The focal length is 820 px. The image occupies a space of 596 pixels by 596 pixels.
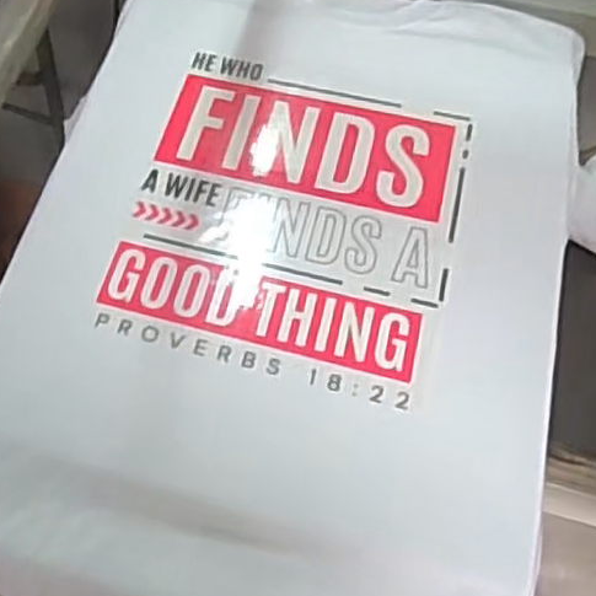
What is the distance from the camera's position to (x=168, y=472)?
55.9 centimetres

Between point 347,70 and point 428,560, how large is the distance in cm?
42.4

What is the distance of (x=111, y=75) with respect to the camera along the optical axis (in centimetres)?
71.5

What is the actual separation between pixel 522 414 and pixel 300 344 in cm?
15.6

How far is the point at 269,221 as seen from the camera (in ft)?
2.154

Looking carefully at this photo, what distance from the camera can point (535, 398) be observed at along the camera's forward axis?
0.604 metres

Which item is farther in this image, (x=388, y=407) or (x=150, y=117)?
(x=150, y=117)

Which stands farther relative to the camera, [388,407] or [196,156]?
[196,156]

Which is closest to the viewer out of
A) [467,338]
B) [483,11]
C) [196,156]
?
[467,338]

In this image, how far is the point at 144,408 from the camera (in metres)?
0.570

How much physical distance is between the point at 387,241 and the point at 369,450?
0.173 metres

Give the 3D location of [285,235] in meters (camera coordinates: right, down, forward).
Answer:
(-0.012, -0.050, 0.653)

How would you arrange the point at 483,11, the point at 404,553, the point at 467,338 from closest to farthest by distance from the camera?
the point at 404,553 → the point at 467,338 → the point at 483,11

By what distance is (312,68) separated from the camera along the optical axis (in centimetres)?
74.5

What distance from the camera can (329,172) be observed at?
690mm

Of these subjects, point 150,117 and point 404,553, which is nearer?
point 404,553

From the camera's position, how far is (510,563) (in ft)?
1.782

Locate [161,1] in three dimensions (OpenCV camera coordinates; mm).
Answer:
(-135, -292, 785)

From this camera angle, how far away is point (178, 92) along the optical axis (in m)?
0.717

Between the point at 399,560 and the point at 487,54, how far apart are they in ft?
1.491

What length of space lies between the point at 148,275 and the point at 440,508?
26.4 cm

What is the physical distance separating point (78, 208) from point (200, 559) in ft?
0.939

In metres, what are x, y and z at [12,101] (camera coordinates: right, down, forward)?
(-0.461, -0.320, 1.257)
